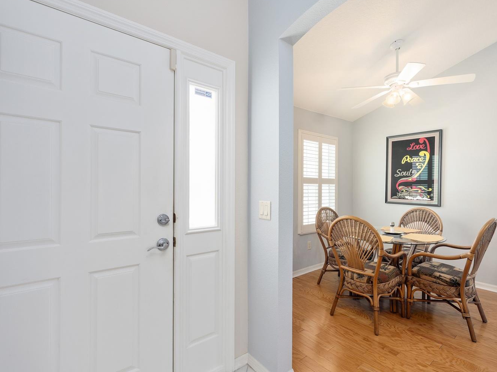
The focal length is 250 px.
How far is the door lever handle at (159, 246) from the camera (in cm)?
138.6
